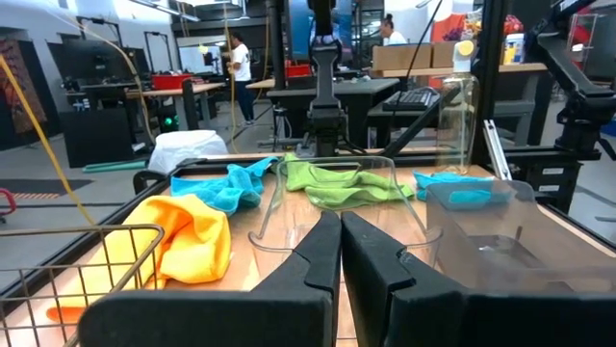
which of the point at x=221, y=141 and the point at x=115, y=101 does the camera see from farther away the point at x=115, y=101
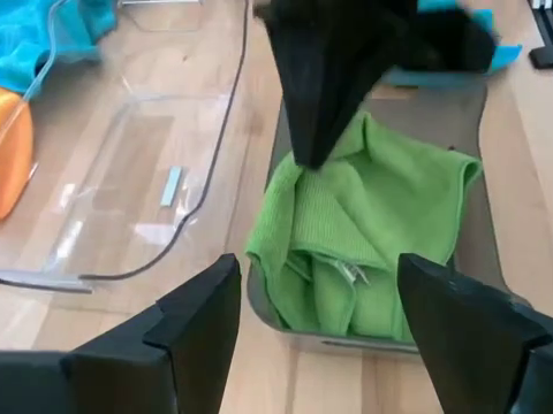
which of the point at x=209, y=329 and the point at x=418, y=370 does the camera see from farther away the point at x=418, y=370
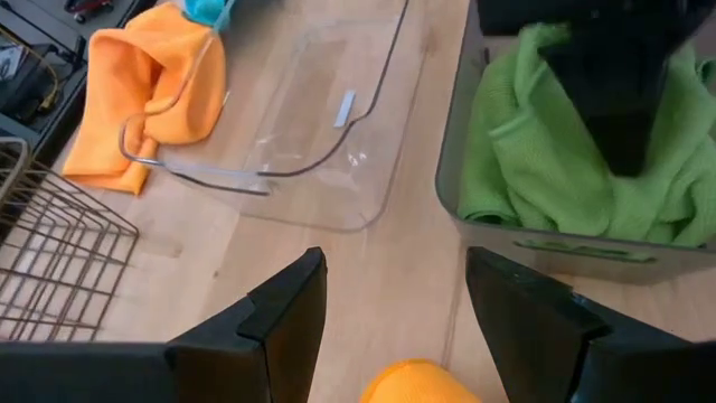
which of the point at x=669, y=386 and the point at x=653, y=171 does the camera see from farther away the point at x=653, y=171
